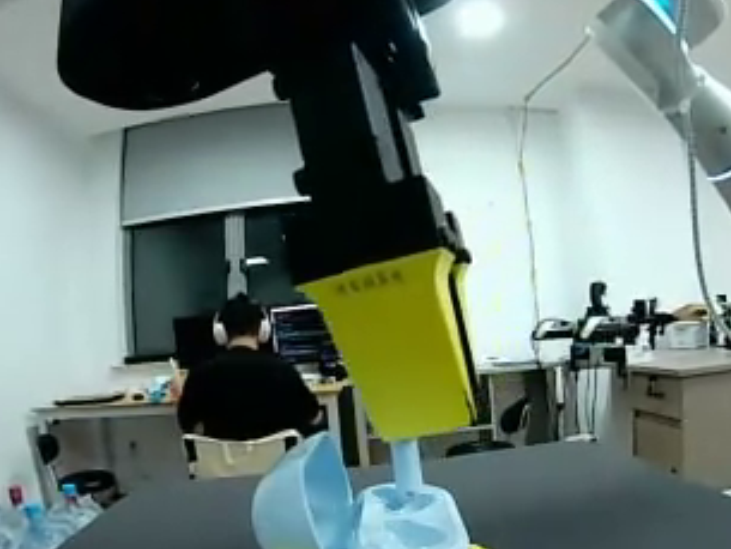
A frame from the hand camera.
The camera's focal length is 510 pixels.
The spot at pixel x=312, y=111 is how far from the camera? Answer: around 0.09 metres
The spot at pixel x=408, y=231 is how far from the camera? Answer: around 0.08 metres
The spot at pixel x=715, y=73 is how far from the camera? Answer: around 2.37 metres
